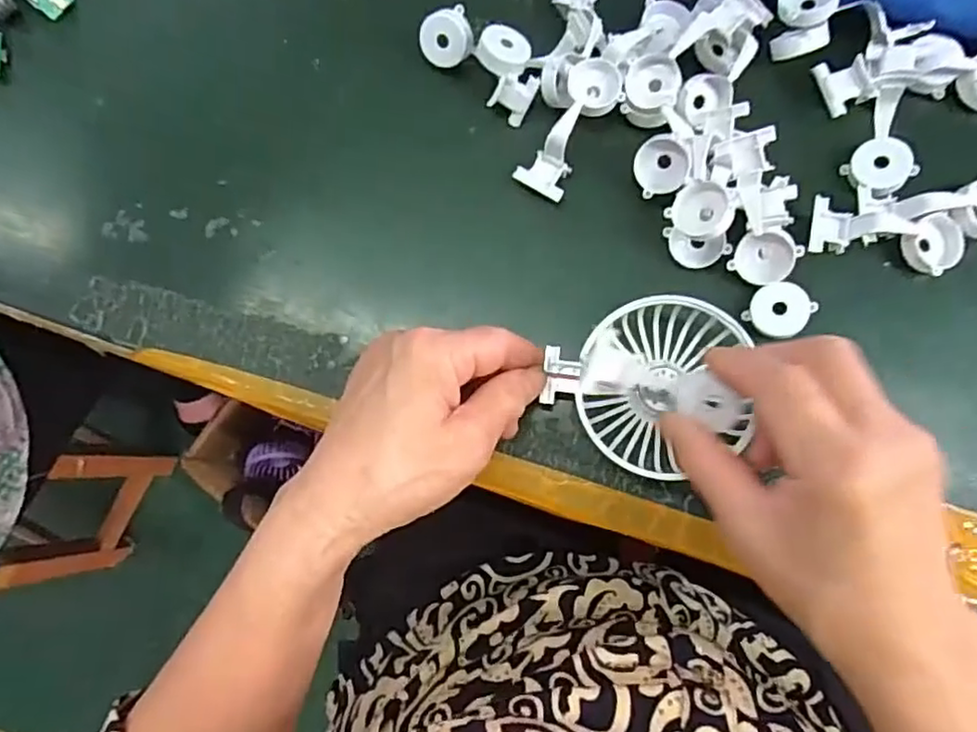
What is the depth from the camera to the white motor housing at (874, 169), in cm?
34.7
